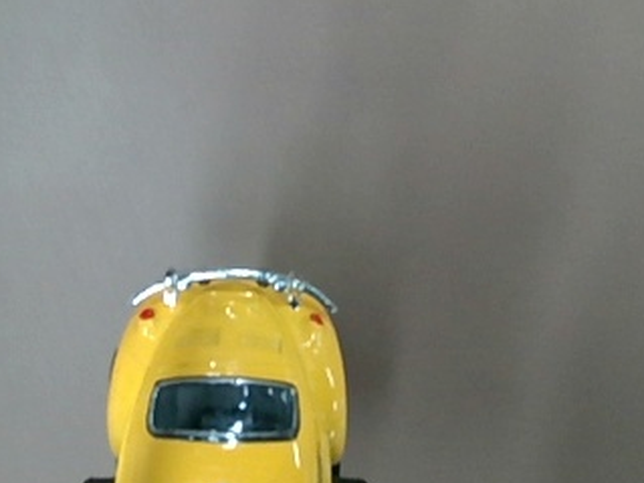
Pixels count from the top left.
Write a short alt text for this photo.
Toy car on a gray surface
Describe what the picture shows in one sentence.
A shiny yellow toy car with a silver bumper and red tail lights is seen from above on a plain gray surface, cut off by the bottom edge of the photo.
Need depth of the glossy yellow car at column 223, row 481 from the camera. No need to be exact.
approximately 0.13 m
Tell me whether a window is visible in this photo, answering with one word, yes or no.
Yes
